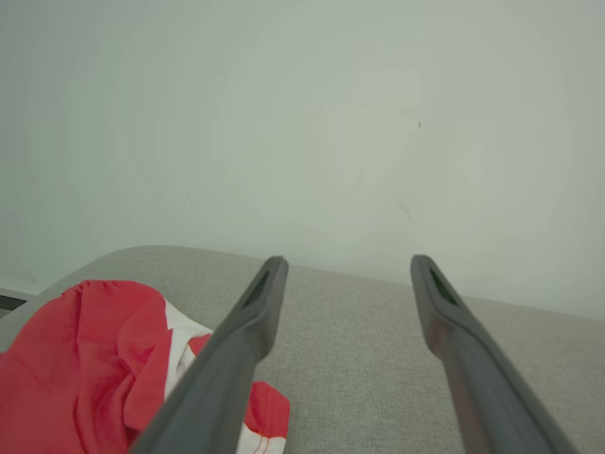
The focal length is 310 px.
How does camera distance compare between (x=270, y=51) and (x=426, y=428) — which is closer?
(x=426, y=428)

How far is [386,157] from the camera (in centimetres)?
56.8

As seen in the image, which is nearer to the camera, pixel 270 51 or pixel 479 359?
pixel 479 359

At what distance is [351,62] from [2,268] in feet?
2.845

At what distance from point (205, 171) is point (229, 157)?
2.20 inches

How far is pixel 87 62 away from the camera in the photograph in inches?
22.53

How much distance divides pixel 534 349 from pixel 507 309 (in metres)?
0.101

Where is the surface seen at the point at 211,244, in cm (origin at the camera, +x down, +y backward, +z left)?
(3.7, -66.8, 18.4)

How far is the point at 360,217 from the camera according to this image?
0.614 meters

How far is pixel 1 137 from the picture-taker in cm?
63.9

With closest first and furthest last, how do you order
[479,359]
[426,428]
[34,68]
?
[479,359] → [426,428] → [34,68]

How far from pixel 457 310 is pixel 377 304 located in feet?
1.090

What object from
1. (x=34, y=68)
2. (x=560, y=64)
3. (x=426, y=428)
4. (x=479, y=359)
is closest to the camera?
(x=479, y=359)

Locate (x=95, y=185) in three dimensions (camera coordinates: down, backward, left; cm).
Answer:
(-8.1, -65.1, 40.3)

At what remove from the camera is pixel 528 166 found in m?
0.544

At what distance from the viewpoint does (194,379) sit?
0.216ft

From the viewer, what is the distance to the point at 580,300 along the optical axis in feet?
2.070

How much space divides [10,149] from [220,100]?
434 millimetres

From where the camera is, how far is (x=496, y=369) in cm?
5.9

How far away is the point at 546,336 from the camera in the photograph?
0.375 meters

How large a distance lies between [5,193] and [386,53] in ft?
2.613

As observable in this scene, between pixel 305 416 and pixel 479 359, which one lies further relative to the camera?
pixel 305 416

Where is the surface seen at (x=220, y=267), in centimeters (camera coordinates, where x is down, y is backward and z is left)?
(5.4, -44.1, 10.9)
